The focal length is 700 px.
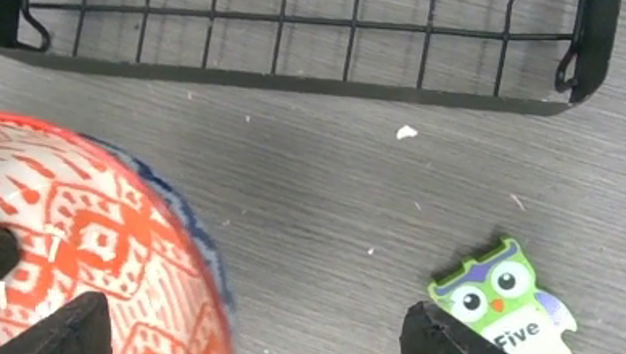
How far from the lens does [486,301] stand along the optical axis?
0.34m

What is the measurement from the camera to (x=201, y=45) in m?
0.38

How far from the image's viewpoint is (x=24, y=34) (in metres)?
0.39

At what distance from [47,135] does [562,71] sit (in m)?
0.26

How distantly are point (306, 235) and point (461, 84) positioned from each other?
10.9cm

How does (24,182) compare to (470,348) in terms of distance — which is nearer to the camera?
(470,348)

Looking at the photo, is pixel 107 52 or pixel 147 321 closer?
pixel 147 321

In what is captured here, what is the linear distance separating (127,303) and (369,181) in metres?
0.18

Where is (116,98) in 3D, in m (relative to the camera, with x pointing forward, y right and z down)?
(0.382, -0.109, -0.043)

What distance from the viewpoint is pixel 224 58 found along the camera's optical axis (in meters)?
0.37

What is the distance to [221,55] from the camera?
1.225ft

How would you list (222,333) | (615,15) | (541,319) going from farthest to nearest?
(541,319) > (615,15) > (222,333)

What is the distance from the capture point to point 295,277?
36.7 cm

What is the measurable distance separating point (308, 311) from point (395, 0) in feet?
0.54

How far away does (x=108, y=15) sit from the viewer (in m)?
0.38

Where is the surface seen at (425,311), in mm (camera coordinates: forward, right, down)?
(132, 21, 25)

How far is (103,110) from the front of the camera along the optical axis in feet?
1.26

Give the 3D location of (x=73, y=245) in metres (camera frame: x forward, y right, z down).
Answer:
(0.210, -0.074, 0.021)

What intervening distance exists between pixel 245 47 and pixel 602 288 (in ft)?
0.71

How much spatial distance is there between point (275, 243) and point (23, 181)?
0.620 feet

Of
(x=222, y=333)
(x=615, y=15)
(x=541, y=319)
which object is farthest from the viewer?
(x=541, y=319)

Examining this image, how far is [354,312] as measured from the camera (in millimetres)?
362

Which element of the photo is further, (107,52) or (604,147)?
(107,52)
